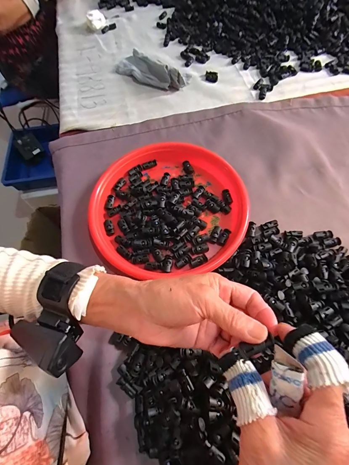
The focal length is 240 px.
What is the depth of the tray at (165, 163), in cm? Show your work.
Opposite edges: (87, 212), (250, 211)
Physical size ~ 27.4 cm
Size in pixels = sqrt((250 - 87)**2 + (212 - 211)**2) = 163 px
Depth = focal length * physical size / size in pixels = 240 * 27.4 / 163 = 40.3 cm
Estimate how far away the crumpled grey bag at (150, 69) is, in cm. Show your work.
Opposite edges: (122, 59), (185, 86)
Physical size ~ 15.6 cm
Size in pixels = sqrt((185 - 122)**2 + (86 - 59)**2) = 69 px
Depth = focal length * physical size / size in pixels = 240 * 15.6 / 69 = 54.3 cm
